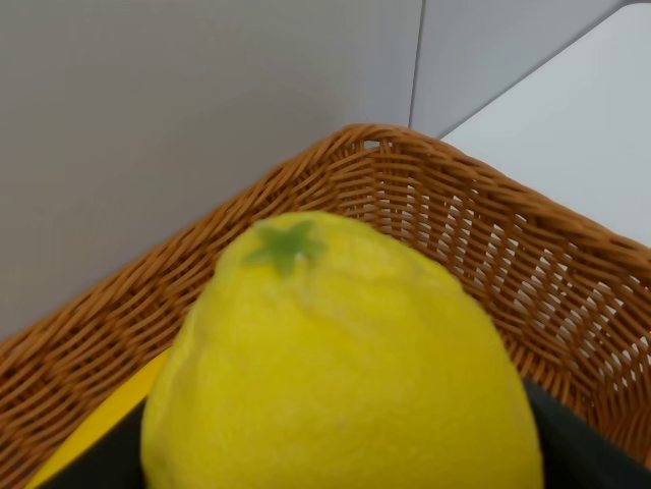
1. Give the 3D distance separating the spot at (197, 122) and the spot at (198, 83).
16 mm
2. closest to cam between the spot at (339, 104) and the spot at (48, 189)?
the spot at (48, 189)
3. depth of the spot at (271, 154)
276 mm
4. Compare the spot at (553, 150) with the spot at (198, 83): which one is closer to the camera?
the spot at (198, 83)
